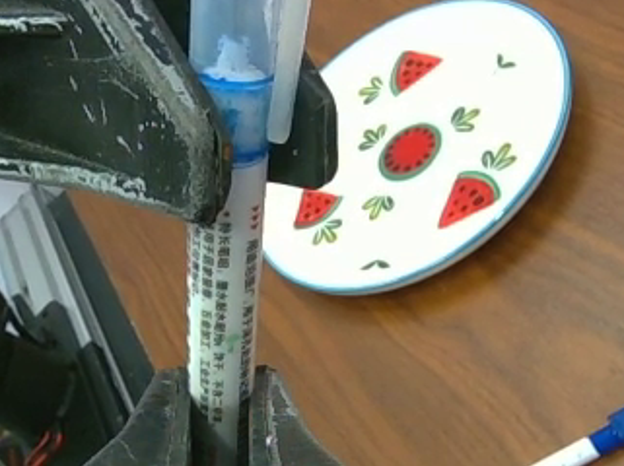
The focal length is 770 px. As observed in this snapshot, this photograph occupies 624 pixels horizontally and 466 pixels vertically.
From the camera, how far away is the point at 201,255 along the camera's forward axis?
11.0 centimetres

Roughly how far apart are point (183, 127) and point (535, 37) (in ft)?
1.260

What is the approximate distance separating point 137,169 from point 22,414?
44.1 centimetres

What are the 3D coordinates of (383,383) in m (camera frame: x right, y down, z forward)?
(0.036, 0.078, 0.397)

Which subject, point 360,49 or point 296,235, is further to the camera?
point 360,49

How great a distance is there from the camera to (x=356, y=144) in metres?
0.496

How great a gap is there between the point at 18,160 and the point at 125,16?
36mm

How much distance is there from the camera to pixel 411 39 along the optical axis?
20.25 inches

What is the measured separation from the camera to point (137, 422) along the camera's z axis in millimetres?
109

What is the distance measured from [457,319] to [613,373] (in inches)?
3.21

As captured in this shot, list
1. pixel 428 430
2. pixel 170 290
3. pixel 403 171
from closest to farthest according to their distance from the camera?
pixel 428 430, pixel 403 171, pixel 170 290

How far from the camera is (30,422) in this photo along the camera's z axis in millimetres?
497

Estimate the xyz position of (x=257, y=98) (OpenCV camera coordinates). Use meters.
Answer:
(-0.007, -0.017, 0.100)

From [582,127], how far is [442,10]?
135mm

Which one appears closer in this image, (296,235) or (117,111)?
(117,111)

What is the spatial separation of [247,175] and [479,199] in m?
0.326

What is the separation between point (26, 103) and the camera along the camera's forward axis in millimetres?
124

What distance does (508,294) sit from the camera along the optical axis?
1.262ft

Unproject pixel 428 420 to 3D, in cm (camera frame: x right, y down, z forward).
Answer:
(5.6, 9.1, 37.1)

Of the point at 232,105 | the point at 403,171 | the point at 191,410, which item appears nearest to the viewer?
the point at 232,105

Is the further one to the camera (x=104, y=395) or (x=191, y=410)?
(x=104, y=395)

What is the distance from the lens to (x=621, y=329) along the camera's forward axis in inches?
13.52

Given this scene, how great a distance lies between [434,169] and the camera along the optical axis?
0.446 m
